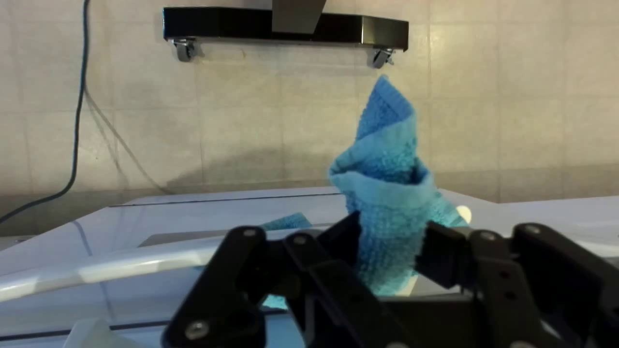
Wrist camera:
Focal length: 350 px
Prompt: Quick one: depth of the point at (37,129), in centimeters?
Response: Around 97.9 centimeters.

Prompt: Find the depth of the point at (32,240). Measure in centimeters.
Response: Around 49.6 centimeters.

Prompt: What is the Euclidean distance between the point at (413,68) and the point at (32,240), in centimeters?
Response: Around 99.7 centimeters.

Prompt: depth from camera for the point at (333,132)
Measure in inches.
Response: Around 42.0 inches.

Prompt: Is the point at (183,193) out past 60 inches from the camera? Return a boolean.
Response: False

